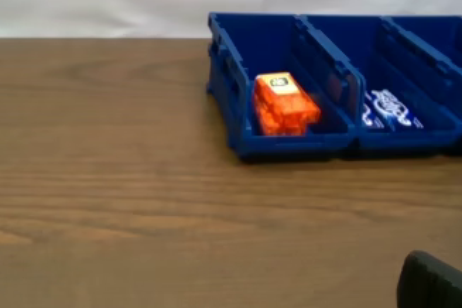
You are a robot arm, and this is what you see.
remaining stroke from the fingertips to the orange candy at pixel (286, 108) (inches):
11.5
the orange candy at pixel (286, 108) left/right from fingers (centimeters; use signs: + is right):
+8.4
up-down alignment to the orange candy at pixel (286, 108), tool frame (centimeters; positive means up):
-10.3
